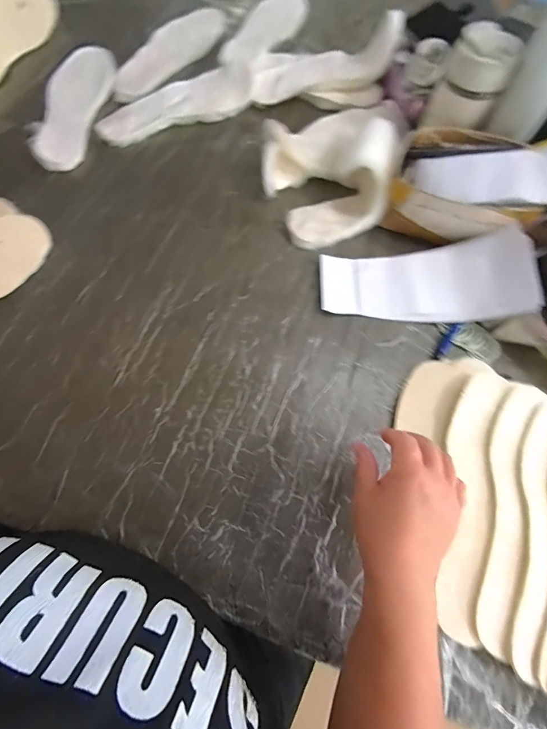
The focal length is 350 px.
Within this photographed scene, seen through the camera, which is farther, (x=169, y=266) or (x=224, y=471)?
(x=169, y=266)

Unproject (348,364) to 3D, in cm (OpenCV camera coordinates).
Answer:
(9.6, -0.1, 45.7)

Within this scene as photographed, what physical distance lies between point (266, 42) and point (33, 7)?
434 mm

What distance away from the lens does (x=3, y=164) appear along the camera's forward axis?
21.49 inches

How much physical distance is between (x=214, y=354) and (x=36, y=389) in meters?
0.222

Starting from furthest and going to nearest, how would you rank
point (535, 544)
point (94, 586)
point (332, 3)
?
1. point (332, 3)
2. point (535, 544)
3. point (94, 586)

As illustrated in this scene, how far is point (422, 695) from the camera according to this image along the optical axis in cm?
24.9

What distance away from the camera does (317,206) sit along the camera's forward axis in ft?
1.736

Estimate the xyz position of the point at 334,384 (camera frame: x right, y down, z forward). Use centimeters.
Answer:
(7.7, 2.5, 44.9)

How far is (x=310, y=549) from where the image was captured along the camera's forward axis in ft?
1.255

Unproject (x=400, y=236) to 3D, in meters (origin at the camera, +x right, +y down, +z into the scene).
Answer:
(0.187, -0.190, 0.520)

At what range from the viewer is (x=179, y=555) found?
368 mm

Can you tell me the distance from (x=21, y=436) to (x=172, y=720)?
0.334 m

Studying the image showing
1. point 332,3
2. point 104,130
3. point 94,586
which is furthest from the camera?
point 332,3

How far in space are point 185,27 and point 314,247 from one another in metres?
0.520

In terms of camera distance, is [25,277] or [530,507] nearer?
[530,507]

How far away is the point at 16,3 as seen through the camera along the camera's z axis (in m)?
0.590

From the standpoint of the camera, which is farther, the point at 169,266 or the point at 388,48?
the point at 388,48

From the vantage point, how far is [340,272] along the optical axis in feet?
1.643

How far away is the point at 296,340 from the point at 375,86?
490 mm

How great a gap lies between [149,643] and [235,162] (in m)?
0.612

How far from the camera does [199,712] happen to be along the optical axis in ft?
0.695

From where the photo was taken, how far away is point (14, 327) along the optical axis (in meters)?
0.448
